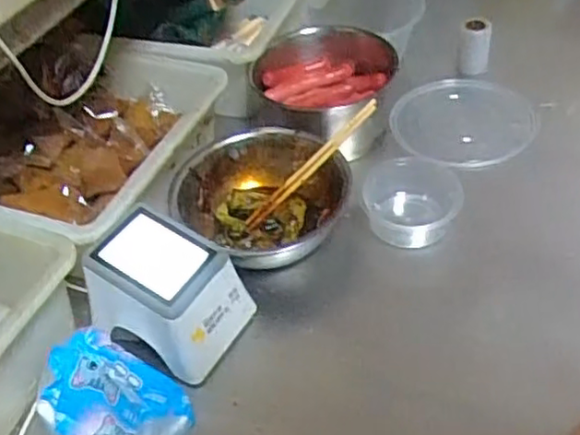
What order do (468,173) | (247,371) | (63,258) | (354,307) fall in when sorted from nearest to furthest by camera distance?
1. (63,258)
2. (247,371)
3. (354,307)
4. (468,173)

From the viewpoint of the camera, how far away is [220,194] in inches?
29.93

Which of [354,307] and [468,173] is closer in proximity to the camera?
[354,307]

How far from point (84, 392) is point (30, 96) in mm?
360

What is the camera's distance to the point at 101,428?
555mm

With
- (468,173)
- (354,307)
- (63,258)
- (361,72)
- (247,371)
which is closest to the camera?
(63,258)

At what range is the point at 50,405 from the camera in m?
0.59

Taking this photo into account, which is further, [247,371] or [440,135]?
[440,135]

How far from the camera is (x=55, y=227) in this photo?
1.989ft

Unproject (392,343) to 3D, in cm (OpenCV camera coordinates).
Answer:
(10.9, 13.3, 70.8)

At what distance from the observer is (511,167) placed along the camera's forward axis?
796 mm

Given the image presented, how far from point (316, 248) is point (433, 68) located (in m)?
0.48

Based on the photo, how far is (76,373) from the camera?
1.803ft

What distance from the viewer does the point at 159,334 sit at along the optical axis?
57.6 centimetres

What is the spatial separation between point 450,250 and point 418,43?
0.37m

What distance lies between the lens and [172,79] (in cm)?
79.7

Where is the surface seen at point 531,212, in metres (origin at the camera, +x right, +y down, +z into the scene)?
(0.279, -0.006, 0.770)

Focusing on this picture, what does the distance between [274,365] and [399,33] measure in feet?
1.67

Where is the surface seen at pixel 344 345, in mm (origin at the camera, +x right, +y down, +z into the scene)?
(57, 133, 697)

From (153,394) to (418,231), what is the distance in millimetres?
306

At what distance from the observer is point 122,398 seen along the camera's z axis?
0.53 meters

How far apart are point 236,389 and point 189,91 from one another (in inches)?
14.26

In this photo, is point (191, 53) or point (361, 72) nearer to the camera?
point (191, 53)
